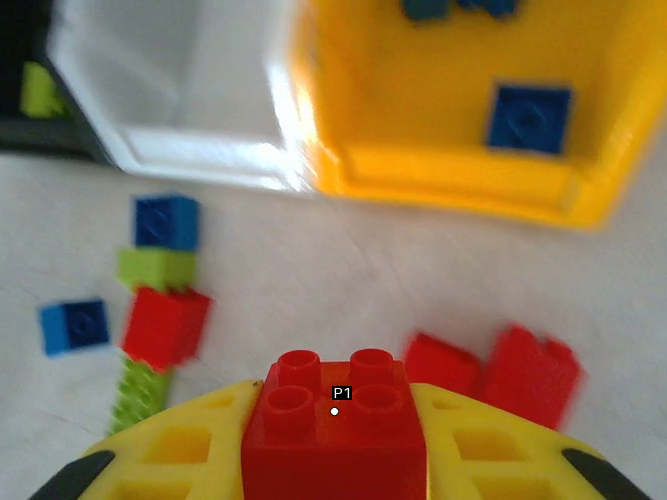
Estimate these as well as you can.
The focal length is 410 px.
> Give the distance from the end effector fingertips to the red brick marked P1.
0.8 inches
